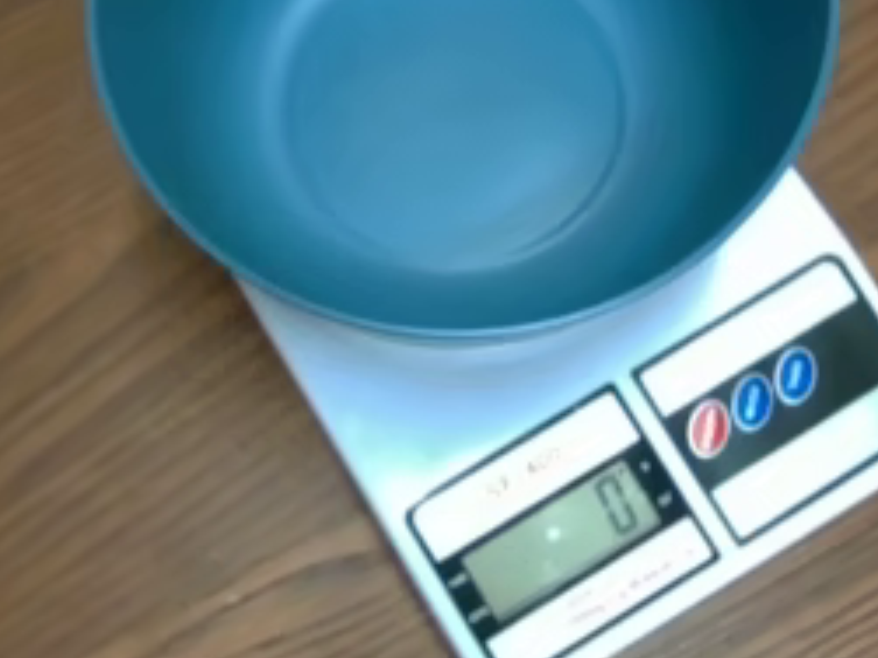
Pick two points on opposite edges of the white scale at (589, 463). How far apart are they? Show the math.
Physical span: about 15.2 cm
Edge pixels: (373, 509), (838, 230)
Span in pixels = sqrt((838 - 373)^2 + (509 - 230)^2) = 542 px
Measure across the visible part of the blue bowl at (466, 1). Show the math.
Physical span: about 16.3 cm
Edge pixels: (92, 50), (830, 50)
Span in pixels = 830 - 92 = 738 px
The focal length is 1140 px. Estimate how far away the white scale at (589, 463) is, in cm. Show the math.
Distance = focal length * physical span / span in pixels = 1140 * 15.2 / 542 = 32.0 cm
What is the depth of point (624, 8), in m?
0.314
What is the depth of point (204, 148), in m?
0.287
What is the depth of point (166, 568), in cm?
32.8
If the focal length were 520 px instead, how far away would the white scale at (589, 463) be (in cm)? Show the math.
Distance = focal length * physical span / span in pixels = 520 * 15.2 / 542 = 14.6 cm
